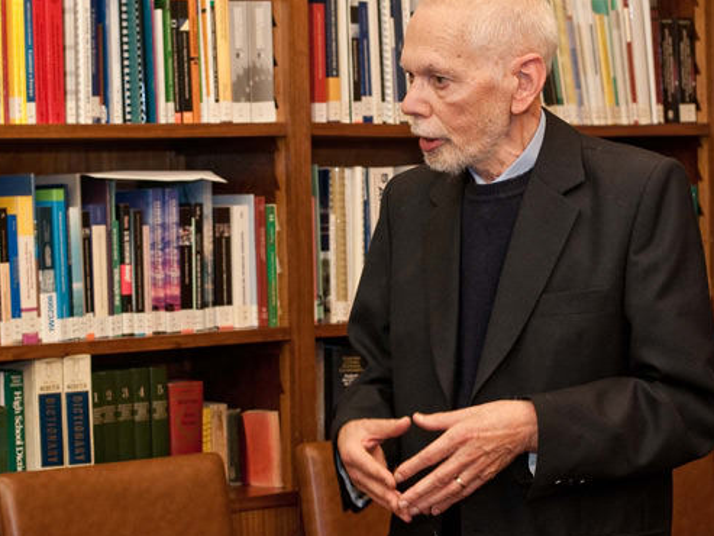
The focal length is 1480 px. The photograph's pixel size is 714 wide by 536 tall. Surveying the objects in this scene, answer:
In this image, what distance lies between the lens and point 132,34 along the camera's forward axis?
3.16 meters

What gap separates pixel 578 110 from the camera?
3.75 meters

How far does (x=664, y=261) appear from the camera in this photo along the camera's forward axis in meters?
2.10

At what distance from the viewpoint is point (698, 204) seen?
12.7ft

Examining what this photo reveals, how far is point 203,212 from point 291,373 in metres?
0.41

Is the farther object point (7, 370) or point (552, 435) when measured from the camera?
point (7, 370)

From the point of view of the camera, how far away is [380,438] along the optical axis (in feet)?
7.16

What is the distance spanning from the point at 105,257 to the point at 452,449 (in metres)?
1.32

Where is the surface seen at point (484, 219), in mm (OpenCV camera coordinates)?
(195, -74, 2274)

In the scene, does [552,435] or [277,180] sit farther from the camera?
[277,180]

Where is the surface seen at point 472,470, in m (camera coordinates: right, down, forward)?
(0.16, 0.28, 2.03)

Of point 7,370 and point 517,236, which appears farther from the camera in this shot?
point 7,370

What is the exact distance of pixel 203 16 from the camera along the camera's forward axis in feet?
10.6

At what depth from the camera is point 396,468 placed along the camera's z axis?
2285mm

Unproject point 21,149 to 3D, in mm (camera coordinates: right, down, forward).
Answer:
(-767, -270, 3338)

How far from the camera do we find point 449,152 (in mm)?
2256

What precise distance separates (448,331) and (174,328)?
44.2 inches

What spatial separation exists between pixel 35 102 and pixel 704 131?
1.77 m

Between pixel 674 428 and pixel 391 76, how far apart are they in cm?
160

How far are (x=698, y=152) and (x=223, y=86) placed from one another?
1.35 metres

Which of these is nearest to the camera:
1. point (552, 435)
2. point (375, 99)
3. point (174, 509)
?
point (552, 435)

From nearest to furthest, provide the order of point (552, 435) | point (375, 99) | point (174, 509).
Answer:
point (552, 435) < point (174, 509) < point (375, 99)

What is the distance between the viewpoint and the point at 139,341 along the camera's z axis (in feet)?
10.3
